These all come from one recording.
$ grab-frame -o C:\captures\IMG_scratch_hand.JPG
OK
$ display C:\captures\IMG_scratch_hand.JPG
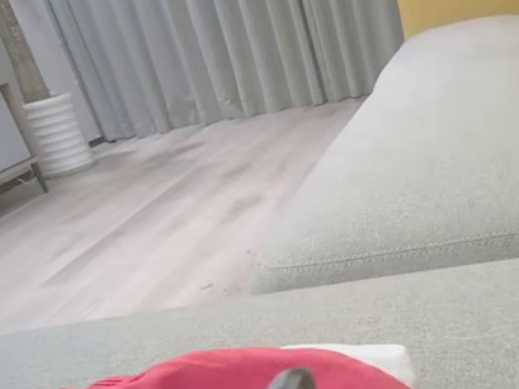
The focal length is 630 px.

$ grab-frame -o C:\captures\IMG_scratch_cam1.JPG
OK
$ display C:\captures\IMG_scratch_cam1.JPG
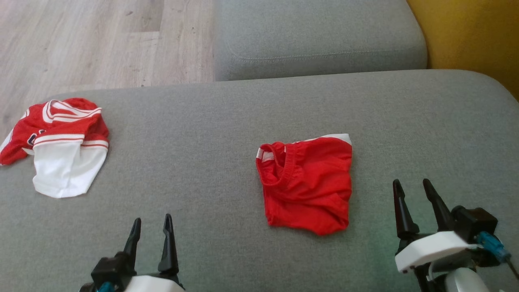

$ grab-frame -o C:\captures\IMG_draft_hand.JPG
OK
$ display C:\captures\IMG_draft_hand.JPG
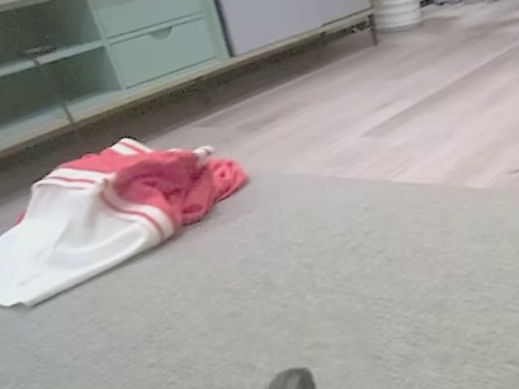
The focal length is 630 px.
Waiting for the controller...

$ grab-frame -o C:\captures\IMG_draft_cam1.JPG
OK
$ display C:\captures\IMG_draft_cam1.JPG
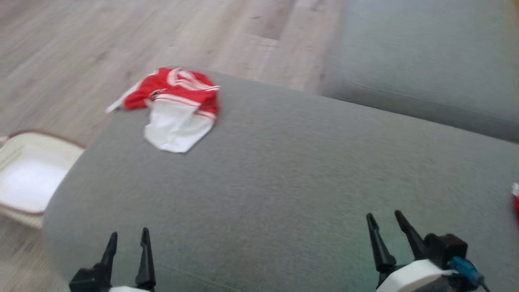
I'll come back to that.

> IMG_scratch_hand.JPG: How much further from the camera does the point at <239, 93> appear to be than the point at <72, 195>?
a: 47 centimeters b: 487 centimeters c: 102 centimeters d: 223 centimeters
c: 102 centimeters
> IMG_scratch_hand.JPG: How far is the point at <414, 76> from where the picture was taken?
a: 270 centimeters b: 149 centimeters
b: 149 centimeters
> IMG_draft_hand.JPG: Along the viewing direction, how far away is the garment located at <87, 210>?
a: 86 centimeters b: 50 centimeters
b: 50 centimeters
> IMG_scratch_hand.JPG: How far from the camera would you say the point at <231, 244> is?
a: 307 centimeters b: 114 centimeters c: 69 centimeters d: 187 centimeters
d: 187 centimeters
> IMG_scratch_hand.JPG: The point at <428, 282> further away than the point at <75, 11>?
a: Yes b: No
b: No
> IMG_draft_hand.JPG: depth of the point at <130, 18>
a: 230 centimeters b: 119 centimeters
a: 230 centimeters
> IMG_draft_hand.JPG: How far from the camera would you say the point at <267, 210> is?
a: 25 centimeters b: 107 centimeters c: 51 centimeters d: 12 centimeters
c: 51 centimeters
